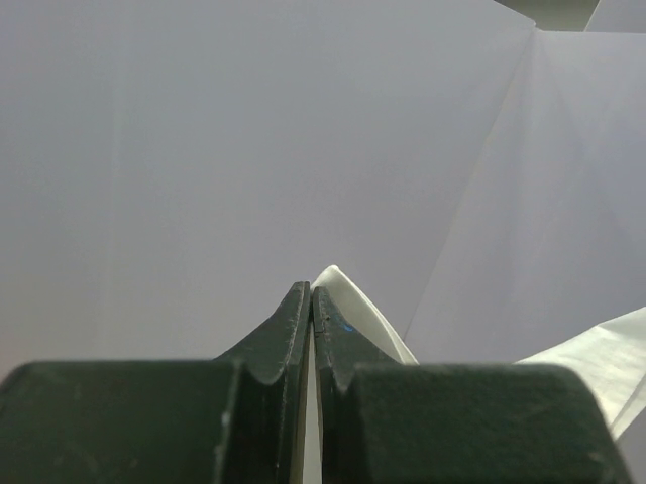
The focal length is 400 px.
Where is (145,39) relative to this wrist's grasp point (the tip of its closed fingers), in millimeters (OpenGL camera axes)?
(-250, 324, -433)

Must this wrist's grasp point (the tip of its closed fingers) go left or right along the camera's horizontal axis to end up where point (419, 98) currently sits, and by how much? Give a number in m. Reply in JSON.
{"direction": "right", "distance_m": 0.227}

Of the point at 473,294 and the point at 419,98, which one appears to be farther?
the point at 473,294

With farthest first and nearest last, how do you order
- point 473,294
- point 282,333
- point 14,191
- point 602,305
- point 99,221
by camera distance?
point 473,294 > point 602,305 > point 99,221 > point 14,191 > point 282,333

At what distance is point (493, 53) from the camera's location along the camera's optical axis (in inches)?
35.07

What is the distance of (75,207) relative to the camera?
0.637 metres

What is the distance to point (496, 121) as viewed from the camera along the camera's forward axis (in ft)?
3.206

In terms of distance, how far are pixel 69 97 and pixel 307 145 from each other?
403mm

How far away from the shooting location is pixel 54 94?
0.559 meters

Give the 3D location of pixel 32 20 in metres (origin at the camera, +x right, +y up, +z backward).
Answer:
(-0.372, 0.297, -0.516)

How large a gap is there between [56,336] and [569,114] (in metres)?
1.107

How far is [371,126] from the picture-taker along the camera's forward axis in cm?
82.8

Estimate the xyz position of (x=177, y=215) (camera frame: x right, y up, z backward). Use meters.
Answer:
(-0.252, 0.055, -0.721)

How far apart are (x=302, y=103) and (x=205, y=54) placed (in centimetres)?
19.1

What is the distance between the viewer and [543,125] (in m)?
0.870

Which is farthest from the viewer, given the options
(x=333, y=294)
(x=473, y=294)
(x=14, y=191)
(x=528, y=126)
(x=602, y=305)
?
(x=473, y=294)

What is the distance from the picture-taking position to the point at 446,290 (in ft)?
3.550

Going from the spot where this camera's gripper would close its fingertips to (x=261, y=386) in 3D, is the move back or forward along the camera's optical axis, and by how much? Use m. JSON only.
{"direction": "back", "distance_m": 0.108}

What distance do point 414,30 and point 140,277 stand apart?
0.715 meters

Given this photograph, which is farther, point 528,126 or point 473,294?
point 473,294

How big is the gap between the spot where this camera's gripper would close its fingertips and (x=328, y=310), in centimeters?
3.6

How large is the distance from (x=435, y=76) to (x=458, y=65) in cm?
6.6

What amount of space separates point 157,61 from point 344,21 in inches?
13.17

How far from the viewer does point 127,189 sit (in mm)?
663

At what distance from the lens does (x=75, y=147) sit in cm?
60.1

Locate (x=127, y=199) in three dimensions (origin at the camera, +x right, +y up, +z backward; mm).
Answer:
(-319, 79, -669)

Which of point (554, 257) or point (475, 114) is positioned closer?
point (554, 257)
